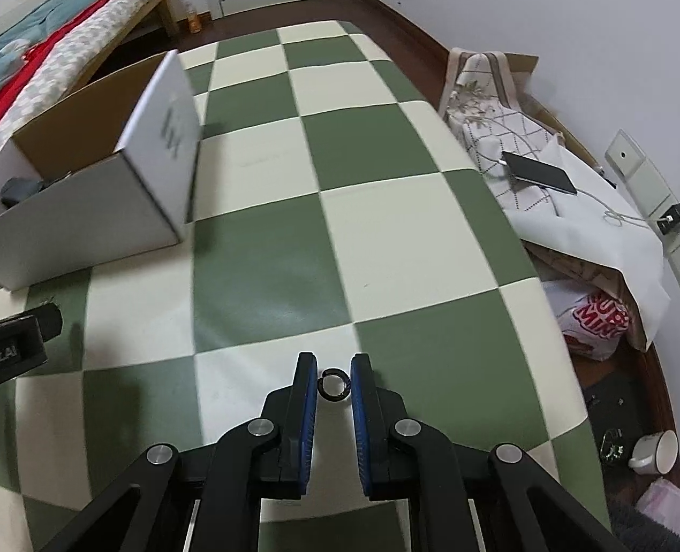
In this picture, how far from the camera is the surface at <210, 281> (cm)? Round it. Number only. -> 16
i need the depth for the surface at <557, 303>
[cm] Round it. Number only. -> 48
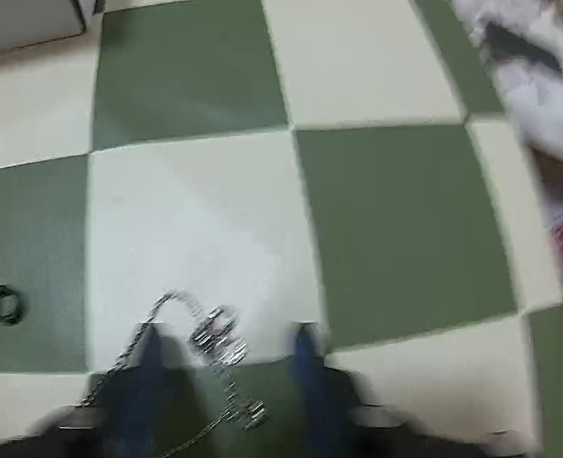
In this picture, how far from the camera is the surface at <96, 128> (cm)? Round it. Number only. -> 15
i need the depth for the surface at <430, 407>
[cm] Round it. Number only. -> 12
